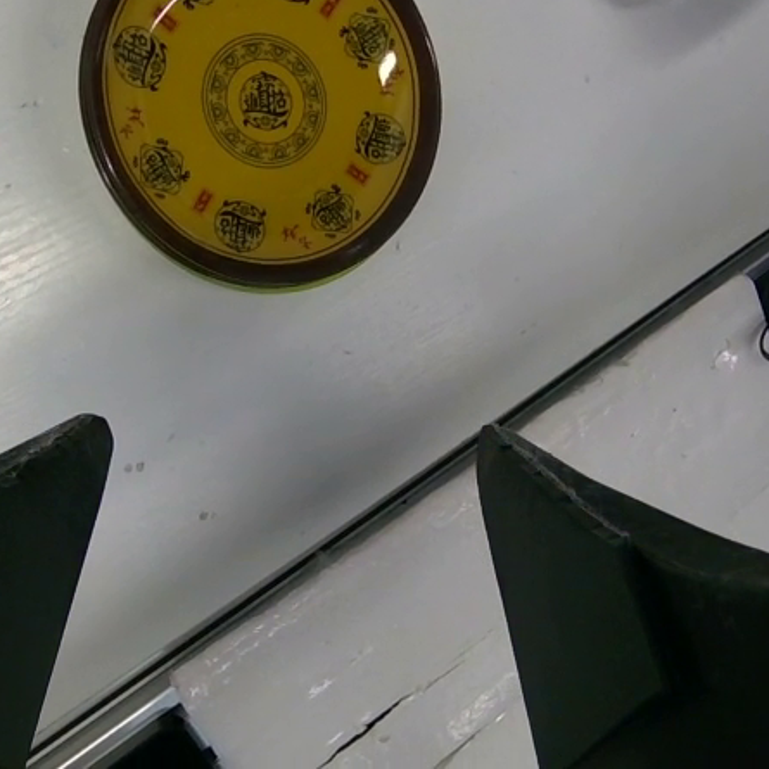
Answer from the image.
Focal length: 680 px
Is the patterned plate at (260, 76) left or right of the robot hand?
(A) left
(B) right
Answer: (A)
How far in front of the tool tip does the patterned plate sit along the tool axis, ignoring sideways offset?
(A) 18.8 centimeters
(B) 34.9 centimeters
Answer: (A)
